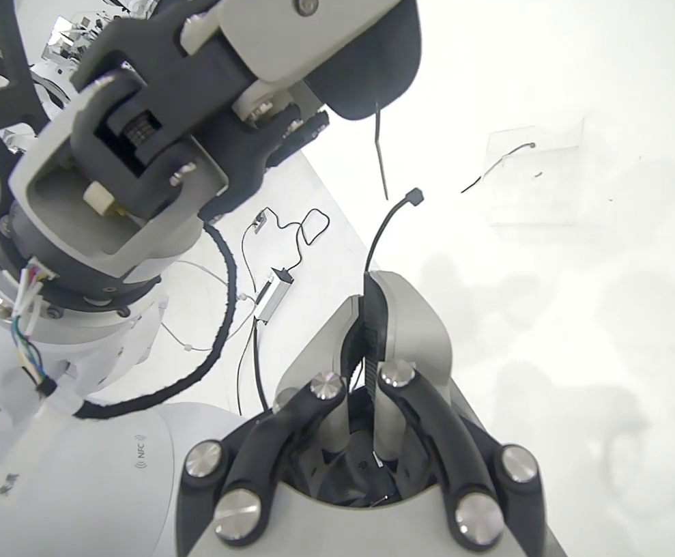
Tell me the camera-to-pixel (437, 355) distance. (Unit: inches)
3.7 in
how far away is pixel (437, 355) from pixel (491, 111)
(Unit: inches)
16.7 in
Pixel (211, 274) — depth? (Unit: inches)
89.0 in
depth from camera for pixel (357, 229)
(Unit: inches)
19.7 in
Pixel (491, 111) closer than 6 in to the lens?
No
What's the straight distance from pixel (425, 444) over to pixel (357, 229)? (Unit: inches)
17.5 in
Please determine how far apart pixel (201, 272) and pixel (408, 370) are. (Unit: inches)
97.9 in
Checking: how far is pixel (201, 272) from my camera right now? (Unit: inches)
93.8 in
